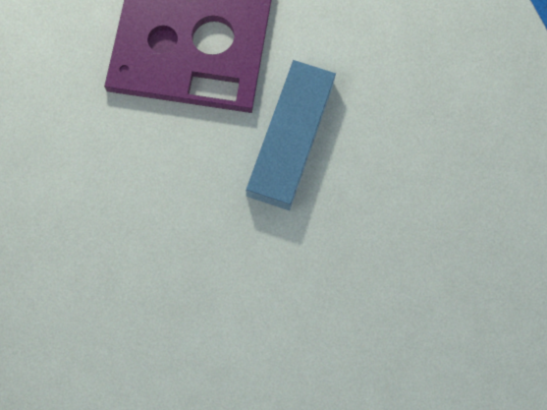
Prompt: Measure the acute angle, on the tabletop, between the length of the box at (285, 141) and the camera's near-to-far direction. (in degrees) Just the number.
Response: 17

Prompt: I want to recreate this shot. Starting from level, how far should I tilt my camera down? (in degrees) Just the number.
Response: 76

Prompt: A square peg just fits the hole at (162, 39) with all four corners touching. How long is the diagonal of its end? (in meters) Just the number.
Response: 0.031

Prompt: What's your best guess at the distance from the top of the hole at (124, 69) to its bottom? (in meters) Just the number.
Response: 0.004

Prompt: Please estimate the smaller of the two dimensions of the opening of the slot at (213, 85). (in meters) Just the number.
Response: 0.025

